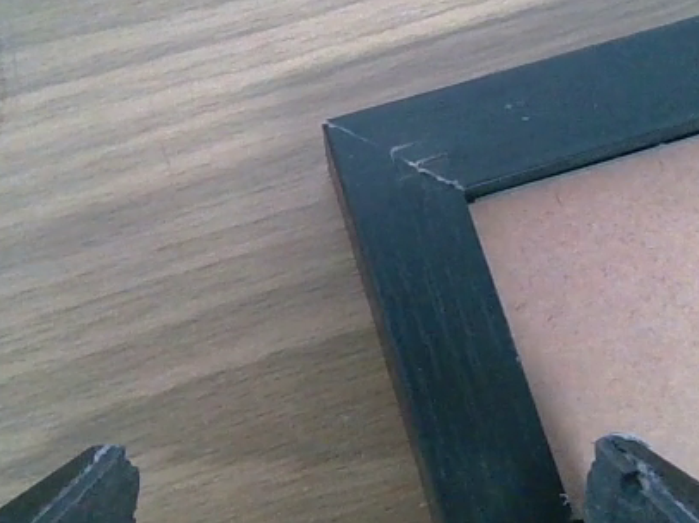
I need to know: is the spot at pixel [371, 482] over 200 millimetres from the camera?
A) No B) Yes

A

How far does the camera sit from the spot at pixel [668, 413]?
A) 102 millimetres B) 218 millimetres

A

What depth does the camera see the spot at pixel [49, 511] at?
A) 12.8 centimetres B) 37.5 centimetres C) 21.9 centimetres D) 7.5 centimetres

D

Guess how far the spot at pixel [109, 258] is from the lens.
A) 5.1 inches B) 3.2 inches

A

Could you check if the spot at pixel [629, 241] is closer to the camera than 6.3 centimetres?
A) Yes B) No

B

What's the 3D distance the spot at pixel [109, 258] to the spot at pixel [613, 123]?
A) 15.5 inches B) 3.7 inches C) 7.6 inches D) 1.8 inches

B

